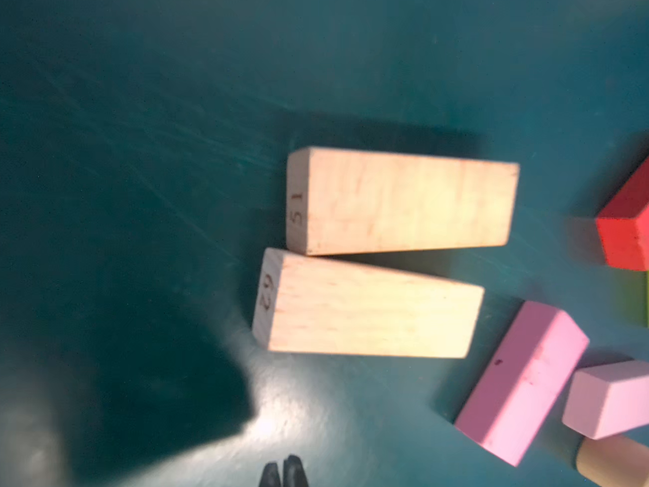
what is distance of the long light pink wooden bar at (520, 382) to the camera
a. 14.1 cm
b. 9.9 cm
a.
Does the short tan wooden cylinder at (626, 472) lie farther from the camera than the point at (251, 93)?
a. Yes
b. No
a.
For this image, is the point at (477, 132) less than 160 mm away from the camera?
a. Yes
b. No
a.
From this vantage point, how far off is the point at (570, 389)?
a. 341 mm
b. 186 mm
b.
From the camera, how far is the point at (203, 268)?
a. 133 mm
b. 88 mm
b.
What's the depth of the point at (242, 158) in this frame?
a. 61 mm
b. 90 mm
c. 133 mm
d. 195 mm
b.
